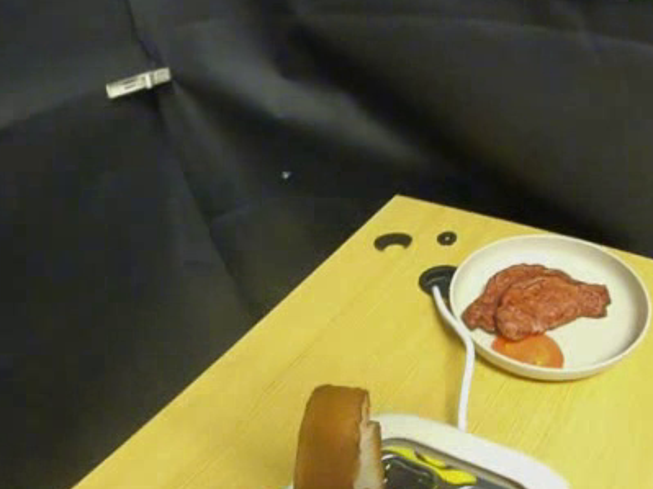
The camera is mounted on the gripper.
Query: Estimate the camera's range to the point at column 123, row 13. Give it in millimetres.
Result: 712 mm or so.
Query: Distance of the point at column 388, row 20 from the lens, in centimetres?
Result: 63.7 cm, roughly.
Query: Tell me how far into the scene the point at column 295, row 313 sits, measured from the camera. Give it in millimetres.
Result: Around 602 mm.
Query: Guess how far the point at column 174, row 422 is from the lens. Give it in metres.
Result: Depth: 0.470 m.
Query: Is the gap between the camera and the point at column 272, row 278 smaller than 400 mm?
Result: nope
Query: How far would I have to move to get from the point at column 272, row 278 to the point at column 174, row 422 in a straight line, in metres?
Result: About 0.548 m.
